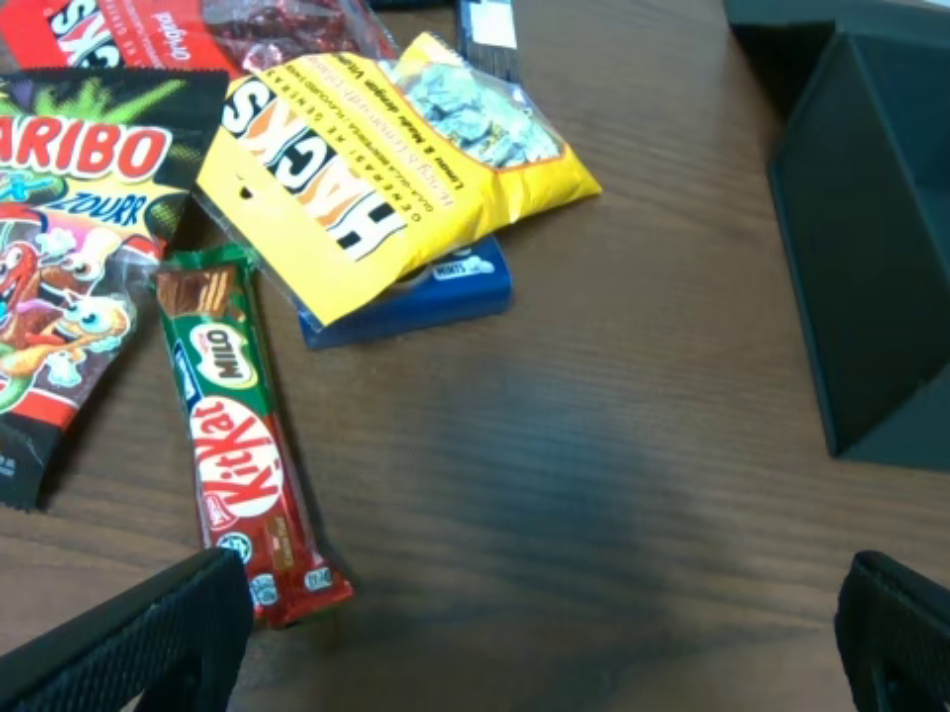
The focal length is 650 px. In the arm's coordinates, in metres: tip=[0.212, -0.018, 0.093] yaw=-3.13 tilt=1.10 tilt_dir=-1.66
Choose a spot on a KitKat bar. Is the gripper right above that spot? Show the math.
KitKat bar: pixel (254, 523)
Spot straight below the gripper: (455, 696)
Offset right in the image ≈ -0.062 m
Offset up in the image ≈ 0.037 m
Image right, in the arm's axes = (cos(yaw), sin(yaw)) = (cos(-3.13), sin(-3.13)) = (-1.000, -0.012)
Image up, in the arm's axes = (-sin(yaw), cos(yaw)) = (0.012, -1.000)
Move = offset right * image right + offset up * image up = -0.062 * (-1.000, -0.012) + 0.037 * (0.012, -1.000) = (0.062, -0.036) m
Goal = tip + move = (0.212, -0.018) + (0.062, -0.036) = (0.274, -0.054) m
Distance to move = sqrt(0.062^2 + (-0.036)^2) = 0.072 m
Lined up (within 0.02 m)? 0.072 >= 0.02, so no
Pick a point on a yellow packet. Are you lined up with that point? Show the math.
Yellow packet: pixel (379, 161)
Spot straight below the gripper: (455, 696)
Offset right in the image ≈ -0.046 m
Offset up in the image ≈ 0.153 m
Image right, in the arm's axes = (cos(yaw), sin(yaw)) = (cos(-3.13), sin(-3.13)) = (-1.000, -0.012)
Image up, in the arm's axes = (-sin(yaw), cos(yaw)) = (0.012, -1.000)
Move = offset right * image right + offset up * image up = -0.046 * (-1.000, -0.012) + 0.153 * (0.012, -1.000) = (0.048, -0.152) m
Goal = tip + move = (0.212, -0.018) + (0.048, -0.152) = (0.260, -0.170) m
Distance to move = sqrt(0.048^2 + (-0.152)^2) = 0.159 m
Lined up (within 0.02 m)? 0.159 >= 0.02, so no
